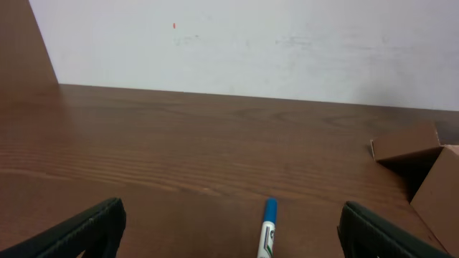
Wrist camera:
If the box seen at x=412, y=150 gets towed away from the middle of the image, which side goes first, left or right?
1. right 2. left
1
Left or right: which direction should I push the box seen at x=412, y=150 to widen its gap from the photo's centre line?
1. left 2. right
2
